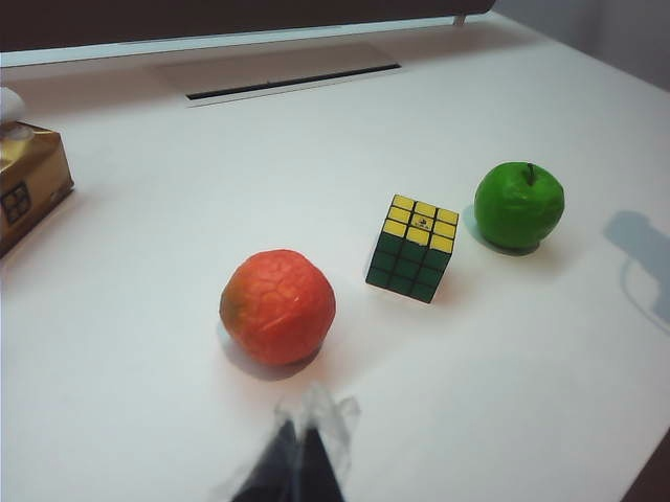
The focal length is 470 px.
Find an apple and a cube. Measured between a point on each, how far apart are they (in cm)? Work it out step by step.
Apple: at (519, 199), depth: about 42.5 cm
Cube: at (415, 243), depth: about 36.2 cm
Difference across the image: about 11.0 cm
Depth difference = 42.5 - 36.2 = 6.3 cm
Distance = sqrt(difference across the image^2 + depth difference^2) = sqrt(11.0^2 + 6.3^2) = 12.7 cm
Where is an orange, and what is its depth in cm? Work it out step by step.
Position in the image: (277, 298)
Opposite edges: (238, 267), (318, 347)
Span in the image = sqrt((318 - 238)^2 + (347 - 267)^2) = 113 px
True span: about 7.3 cm
Depth = focal length * true span / span in the image = 470 * 7.3 / 113 = 30.4 cm
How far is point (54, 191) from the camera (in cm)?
39.1
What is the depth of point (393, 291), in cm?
39.9
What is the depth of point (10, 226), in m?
0.349
